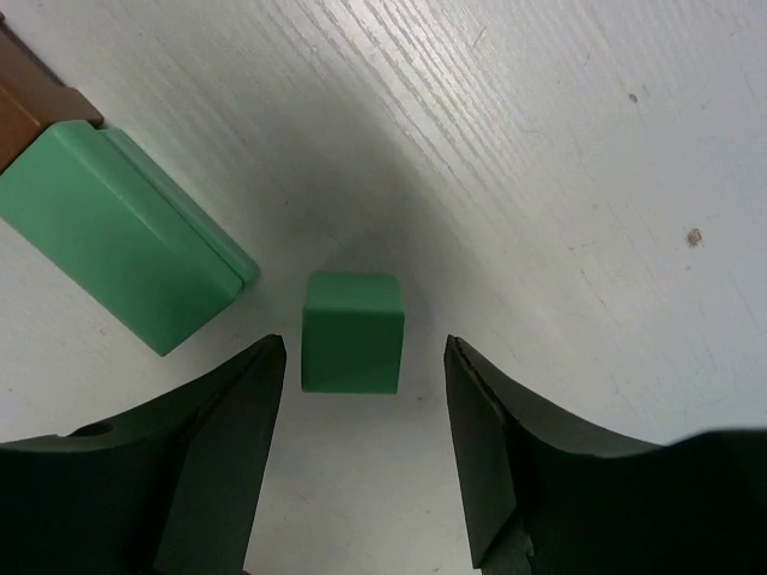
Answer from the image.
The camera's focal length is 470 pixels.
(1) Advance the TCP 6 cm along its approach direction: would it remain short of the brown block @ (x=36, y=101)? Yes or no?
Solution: No.
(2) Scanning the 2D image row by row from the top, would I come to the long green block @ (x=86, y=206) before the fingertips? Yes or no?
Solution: Yes.
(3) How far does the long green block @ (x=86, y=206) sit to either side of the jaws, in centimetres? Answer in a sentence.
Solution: The lateral shift required before the jaws line up with the long green block @ (x=86, y=206) is 6.8 cm to the left.
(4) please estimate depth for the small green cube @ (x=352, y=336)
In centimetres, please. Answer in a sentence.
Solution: The picture puts the small green cube @ (x=352, y=336) at a depth of 13.7 cm.
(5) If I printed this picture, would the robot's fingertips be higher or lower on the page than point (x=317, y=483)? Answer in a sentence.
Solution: In the picture, the robot's fingertips appear higher than point (x=317, y=483).
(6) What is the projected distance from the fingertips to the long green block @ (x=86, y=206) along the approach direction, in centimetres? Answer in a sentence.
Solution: Along the tool axis, the long green block @ (x=86, y=206) sits beyond the tool tip by 0.9 cm.
